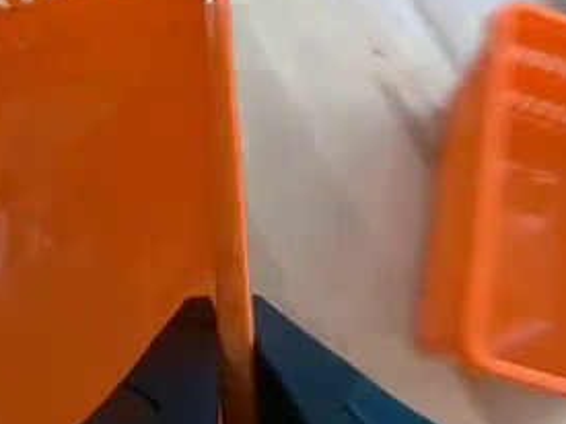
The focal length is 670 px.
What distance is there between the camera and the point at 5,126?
18.3cm

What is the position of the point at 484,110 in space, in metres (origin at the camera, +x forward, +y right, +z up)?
(0.285, 0.078, 0.041)

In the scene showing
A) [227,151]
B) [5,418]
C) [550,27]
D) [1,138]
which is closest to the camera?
[227,151]

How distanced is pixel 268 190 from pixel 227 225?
0.211m

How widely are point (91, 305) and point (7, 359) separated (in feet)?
0.085

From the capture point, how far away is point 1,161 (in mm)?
180

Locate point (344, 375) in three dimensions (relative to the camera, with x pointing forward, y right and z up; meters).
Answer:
(0.079, 0.007, -0.019)

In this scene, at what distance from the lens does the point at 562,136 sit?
1.169 feet

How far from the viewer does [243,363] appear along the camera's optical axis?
8.6 cm

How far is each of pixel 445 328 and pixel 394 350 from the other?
0.034 metres

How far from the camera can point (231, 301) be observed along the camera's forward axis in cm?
9.0

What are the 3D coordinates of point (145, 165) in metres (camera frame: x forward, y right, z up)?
(0.175, -0.037, 0.012)

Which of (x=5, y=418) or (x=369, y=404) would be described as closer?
(x=369, y=404)

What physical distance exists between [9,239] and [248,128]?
0.520 feet

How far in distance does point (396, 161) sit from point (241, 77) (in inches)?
3.28

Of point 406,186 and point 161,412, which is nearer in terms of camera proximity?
point 161,412

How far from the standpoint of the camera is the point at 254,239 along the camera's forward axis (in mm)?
295

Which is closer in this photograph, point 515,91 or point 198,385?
point 198,385

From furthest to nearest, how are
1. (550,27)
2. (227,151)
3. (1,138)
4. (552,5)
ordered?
(552,5) → (550,27) → (1,138) → (227,151)

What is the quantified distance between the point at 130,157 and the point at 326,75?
17.8 centimetres

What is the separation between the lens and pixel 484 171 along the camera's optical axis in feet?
0.884

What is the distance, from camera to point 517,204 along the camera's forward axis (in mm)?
344

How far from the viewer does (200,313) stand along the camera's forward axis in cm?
9.8
